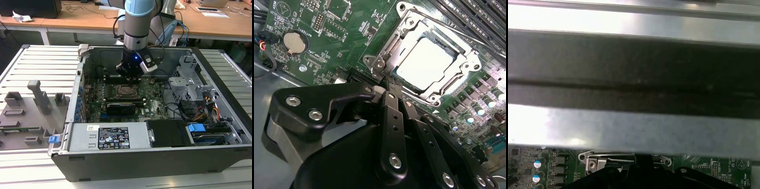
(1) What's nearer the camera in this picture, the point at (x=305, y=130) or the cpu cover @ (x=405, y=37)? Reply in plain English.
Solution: When the point at (x=305, y=130) and the cpu cover @ (x=405, y=37) are compared by distance to the camera, the closer is the point at (x=305, y=130).
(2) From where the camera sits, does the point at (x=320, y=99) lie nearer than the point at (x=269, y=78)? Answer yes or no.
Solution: yes
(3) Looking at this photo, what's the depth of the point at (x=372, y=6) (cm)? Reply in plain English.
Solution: In camera coordinates, the point at (x=372, y=6) has a depth of 13 cm.
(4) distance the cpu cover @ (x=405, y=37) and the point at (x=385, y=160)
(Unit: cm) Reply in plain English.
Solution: Measured point to point, the cpu cover @ (x=405, y=37) and the point at (x=385, y=160) are 11 cm apart.
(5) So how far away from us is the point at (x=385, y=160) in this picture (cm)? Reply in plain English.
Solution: The point at (x=385, y=160) is at a depth of 6 cm.
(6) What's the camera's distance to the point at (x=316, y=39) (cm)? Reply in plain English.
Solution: In camera coordinates, the point at (x=316, y=39) has a depth of 15 cm.
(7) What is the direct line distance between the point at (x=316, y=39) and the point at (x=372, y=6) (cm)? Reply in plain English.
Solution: The segment joining the point at (x=316, y=39) and the point at (x=372, y=6) has a length of 6 cm.
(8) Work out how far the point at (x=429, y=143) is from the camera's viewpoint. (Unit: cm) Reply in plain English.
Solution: The point at (x=429, y=143) appears at a camera distance of 8 cm.
